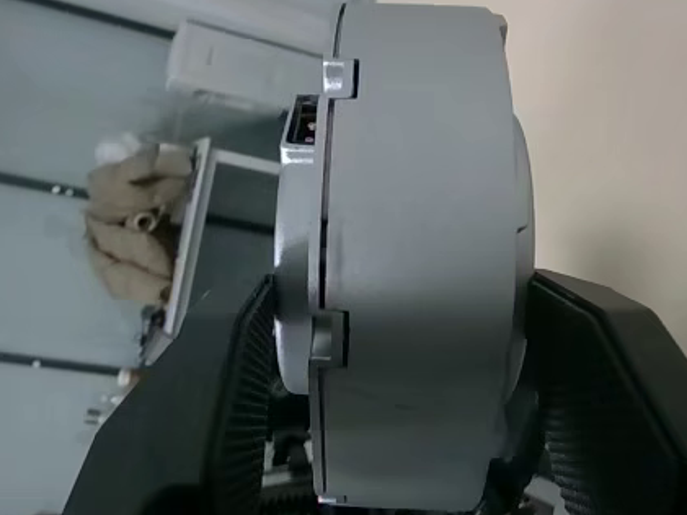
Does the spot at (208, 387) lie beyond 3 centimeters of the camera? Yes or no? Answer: Yes.
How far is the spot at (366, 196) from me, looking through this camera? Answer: 8.6 centimeters.
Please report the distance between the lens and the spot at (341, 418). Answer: 9.4 centimeters.
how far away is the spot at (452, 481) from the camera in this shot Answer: 10.2 centimeters.
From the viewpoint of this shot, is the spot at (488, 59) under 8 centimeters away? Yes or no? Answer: No.
